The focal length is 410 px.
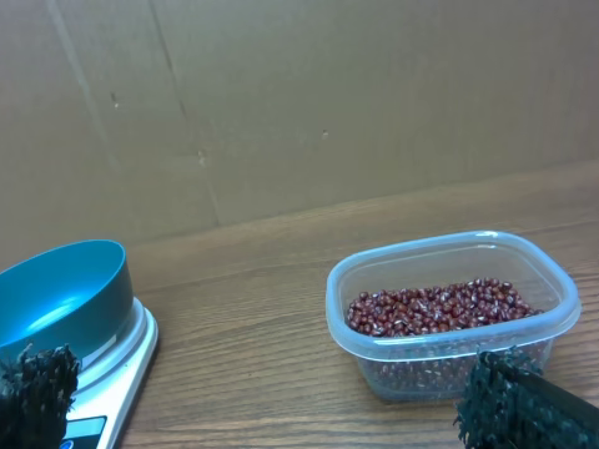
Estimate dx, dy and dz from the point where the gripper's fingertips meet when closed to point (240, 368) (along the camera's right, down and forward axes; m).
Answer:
(-0.047, 0.094, 0.263)

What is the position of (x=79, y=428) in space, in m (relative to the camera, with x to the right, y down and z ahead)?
(-0.171, 0.159, 0.303)

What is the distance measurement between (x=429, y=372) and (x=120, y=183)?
0.539m

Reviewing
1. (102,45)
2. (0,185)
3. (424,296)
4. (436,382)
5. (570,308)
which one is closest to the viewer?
(570,308)

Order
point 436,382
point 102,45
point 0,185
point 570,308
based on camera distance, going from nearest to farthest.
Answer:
point 570,308 → point 436,382 → point 102,45 → point 0,185

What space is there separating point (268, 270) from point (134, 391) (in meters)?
0.209

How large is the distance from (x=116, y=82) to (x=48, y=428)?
22.75 inches

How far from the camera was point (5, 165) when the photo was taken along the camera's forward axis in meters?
0.617

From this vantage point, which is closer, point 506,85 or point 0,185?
point 506,85

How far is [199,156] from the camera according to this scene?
1.976ft

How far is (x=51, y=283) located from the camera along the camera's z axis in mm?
419

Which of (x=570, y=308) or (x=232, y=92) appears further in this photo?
(x=232, y=92)

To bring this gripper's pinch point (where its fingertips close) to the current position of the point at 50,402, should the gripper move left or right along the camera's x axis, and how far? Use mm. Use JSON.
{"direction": "left", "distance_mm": 47}

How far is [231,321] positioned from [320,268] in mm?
120

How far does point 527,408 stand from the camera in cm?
7.8

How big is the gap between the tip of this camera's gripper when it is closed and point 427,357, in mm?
178

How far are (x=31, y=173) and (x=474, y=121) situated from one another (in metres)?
0.673

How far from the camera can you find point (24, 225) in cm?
65.9

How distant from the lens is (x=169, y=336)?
419mm

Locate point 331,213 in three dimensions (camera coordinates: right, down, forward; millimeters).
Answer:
(45, -16, 601)

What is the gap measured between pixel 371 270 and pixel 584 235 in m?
0.247

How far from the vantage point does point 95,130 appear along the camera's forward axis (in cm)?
59.0

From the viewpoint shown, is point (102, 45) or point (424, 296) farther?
point (102, 45)

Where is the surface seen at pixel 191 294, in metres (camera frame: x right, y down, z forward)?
(-0.131, 0.085, 0.483)

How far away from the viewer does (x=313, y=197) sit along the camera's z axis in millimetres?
622

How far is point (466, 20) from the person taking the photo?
51.6cm

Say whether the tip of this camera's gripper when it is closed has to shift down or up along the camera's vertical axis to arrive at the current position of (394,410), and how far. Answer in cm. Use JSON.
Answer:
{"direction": "down", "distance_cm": 9.7}
